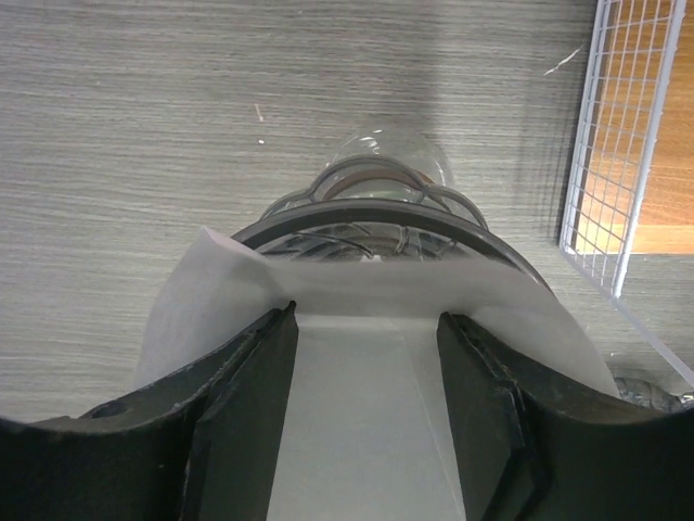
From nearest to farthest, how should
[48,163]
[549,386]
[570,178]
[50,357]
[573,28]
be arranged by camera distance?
[549,386] < [573,28] < [570,178] < [48,163] < [50,357]

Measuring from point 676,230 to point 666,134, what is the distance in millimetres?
65

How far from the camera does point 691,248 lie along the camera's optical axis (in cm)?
29.3

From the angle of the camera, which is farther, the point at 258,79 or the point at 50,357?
the point at 50,357

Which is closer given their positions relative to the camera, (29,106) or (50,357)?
(29,106)

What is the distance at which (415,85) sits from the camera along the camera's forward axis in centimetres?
28.3

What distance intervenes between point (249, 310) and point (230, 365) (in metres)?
0.051

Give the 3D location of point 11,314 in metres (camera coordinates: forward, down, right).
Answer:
(0.372, 0.041, -0.255)

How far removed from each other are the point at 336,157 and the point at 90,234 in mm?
184

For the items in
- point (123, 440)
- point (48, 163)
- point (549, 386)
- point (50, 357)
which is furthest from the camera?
point (50, 357)

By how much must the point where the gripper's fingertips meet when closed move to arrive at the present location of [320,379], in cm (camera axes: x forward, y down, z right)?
(0.9, 2.1, -1.6)

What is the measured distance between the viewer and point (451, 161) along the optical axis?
0.298 m

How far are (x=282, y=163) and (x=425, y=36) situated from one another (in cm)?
11.7

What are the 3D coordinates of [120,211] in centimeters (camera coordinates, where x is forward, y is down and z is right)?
(33.1, -3.4, -15.5)

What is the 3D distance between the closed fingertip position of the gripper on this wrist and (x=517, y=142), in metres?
0.197

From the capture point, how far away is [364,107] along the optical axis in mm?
291

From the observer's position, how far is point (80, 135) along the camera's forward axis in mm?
313

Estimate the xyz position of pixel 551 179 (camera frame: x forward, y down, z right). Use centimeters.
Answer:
(29.6, -5.3, 13.3)

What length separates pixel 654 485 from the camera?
43 millimetres

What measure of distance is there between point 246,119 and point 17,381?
0.966ft

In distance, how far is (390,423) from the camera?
0.155 meters

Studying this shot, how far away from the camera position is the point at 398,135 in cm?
29.4

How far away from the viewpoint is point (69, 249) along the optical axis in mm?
346

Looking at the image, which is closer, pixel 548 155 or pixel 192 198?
pixel 548 155

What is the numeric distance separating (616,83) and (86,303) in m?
0.390

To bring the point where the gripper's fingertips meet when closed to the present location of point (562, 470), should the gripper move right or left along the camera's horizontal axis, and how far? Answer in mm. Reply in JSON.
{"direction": "right", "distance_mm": 20}

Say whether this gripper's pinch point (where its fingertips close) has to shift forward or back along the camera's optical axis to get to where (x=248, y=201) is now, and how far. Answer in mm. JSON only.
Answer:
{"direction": "forward", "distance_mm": 171}
